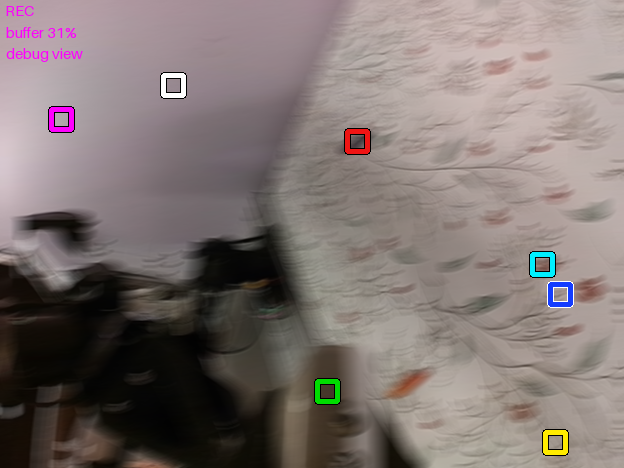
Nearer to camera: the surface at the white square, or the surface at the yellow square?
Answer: The surface at the yellow square
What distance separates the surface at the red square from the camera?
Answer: 41.5 cm
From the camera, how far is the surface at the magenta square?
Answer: 50.9 cm
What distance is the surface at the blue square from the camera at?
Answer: 17.5 cm
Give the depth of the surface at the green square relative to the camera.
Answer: 6.2 cm
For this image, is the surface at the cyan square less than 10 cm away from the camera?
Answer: No
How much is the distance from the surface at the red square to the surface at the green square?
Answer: 38.7 cm
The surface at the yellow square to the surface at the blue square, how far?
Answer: 10.1 cm
